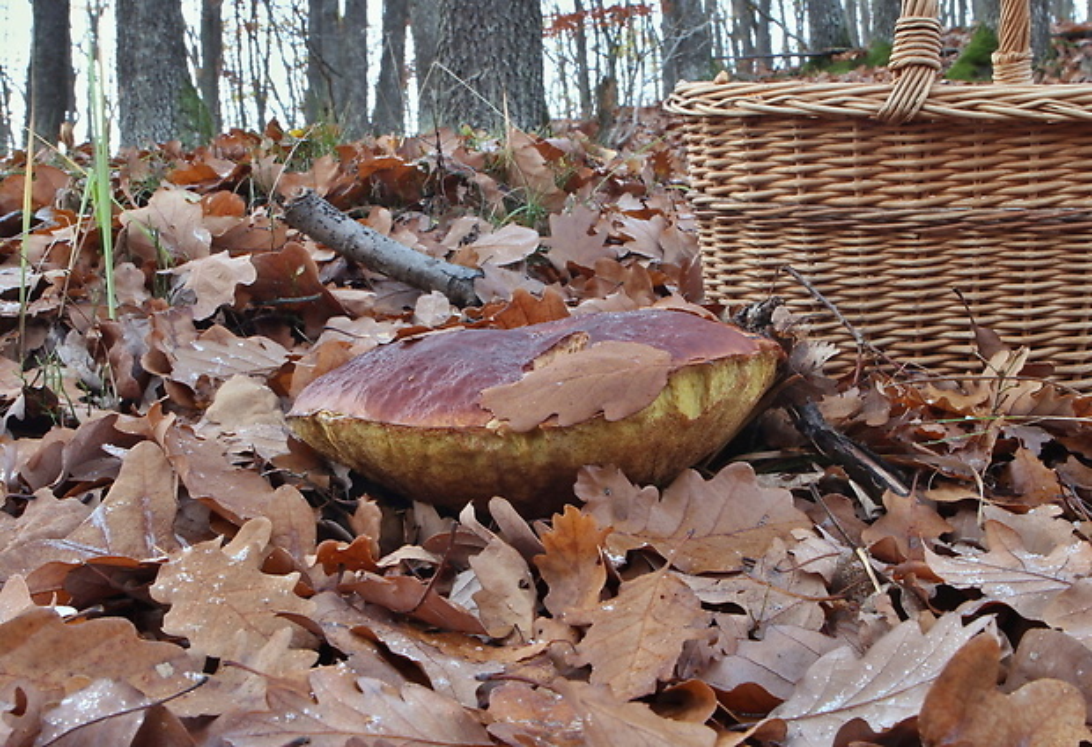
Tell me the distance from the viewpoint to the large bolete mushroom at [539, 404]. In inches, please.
Somewhere near 24.3 in.
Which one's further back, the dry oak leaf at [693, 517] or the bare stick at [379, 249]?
I think the bare stick.
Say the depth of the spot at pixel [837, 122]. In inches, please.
Depth: 34.3 in.
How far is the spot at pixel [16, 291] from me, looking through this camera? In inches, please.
Its depth is about 40.1 in.
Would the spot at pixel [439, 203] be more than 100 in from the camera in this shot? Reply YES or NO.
NO.
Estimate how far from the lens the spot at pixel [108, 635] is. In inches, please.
It's about 21.2 in away.
